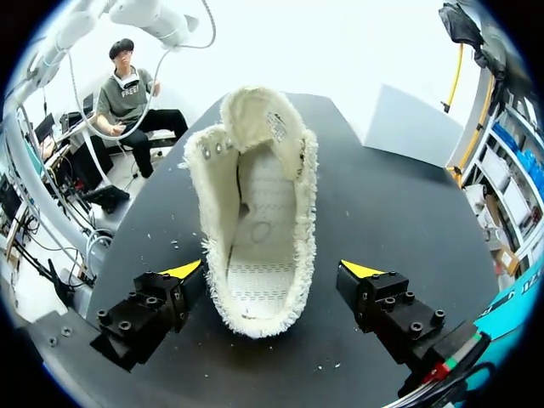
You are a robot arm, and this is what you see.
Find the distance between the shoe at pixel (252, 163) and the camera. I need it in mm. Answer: Roughly 179 millimeters.
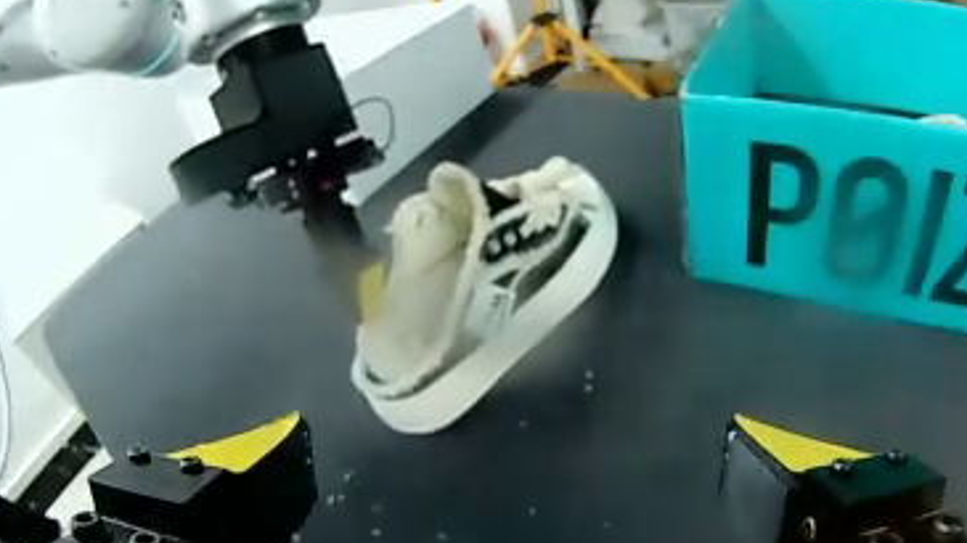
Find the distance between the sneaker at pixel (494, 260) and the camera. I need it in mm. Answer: Roughly 367 millimeters.
